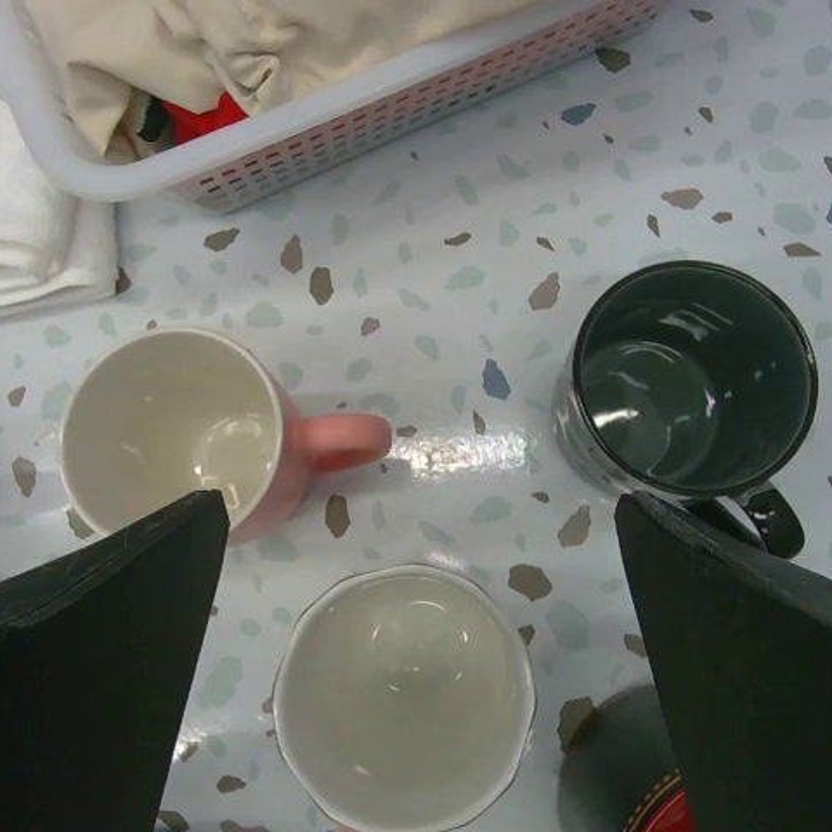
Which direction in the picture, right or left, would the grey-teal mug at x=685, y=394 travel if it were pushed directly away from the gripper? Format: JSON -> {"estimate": "right"}
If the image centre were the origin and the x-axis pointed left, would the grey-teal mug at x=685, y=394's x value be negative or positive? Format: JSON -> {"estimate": "negative"}
